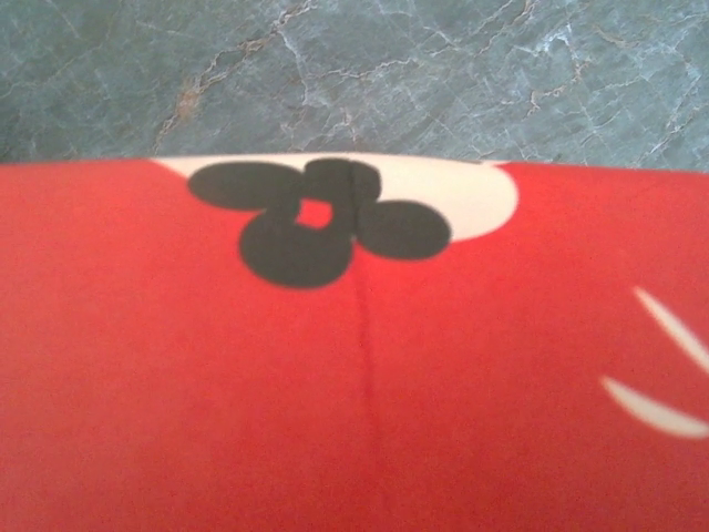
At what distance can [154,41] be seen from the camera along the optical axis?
223mm

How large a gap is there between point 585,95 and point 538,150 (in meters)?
0.042

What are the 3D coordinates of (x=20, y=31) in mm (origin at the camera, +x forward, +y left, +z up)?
(215, 163, 117)

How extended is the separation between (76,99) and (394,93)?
16.7 centimetres

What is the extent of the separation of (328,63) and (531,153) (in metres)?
0.127

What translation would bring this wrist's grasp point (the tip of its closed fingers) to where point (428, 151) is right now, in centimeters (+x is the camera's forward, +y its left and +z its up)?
(15.3, -4.4, 10.0)

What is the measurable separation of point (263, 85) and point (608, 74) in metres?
0.201

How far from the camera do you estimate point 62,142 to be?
22.4 cm

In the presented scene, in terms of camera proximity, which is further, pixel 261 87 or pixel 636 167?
pixel 636 167

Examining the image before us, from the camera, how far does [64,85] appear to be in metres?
0.220

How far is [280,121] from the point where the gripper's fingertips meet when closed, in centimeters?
18.6

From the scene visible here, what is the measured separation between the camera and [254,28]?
227mm

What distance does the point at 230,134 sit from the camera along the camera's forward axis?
9.18 inches

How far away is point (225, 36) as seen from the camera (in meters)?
0.226

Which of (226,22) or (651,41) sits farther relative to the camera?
(651,41)

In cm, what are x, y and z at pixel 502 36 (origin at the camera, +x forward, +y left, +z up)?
(24.3, -8.6, 13.0)

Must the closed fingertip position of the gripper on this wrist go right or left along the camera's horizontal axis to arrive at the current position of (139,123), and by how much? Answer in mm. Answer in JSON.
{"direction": "left", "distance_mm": 111}

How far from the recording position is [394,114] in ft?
0.794

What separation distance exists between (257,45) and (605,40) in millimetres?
199

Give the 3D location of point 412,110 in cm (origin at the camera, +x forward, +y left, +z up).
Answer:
(24.3, -3.5, 8.8)

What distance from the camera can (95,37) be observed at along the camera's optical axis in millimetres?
219

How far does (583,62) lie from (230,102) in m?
0.202

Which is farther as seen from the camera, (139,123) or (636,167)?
(636,167)

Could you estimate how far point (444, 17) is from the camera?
23.8 cm
